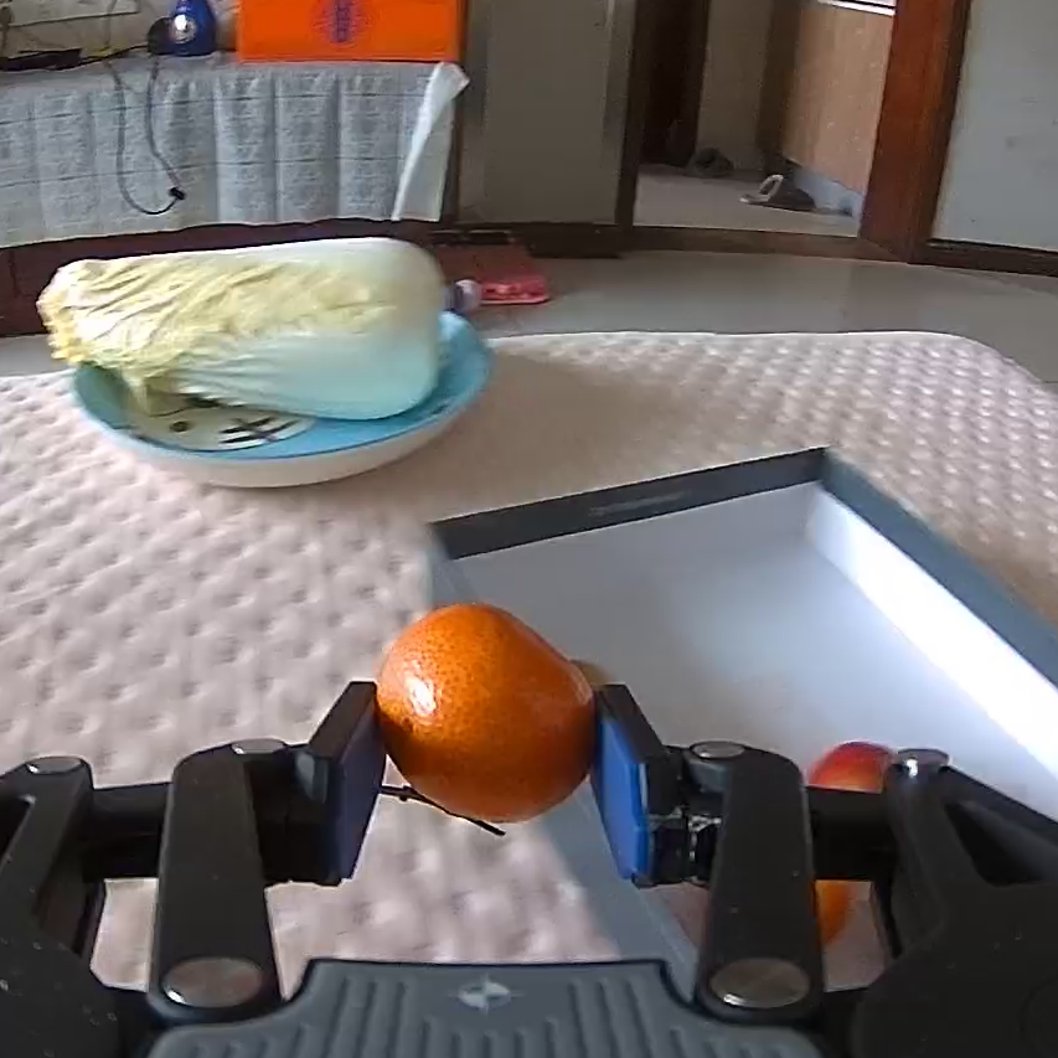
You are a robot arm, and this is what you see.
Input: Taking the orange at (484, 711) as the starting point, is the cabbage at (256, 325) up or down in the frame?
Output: up
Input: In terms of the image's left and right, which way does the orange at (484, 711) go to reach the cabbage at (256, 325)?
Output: left
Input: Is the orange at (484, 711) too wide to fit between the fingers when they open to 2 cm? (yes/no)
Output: yes
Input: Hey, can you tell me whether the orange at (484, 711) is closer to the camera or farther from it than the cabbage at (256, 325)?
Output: closer
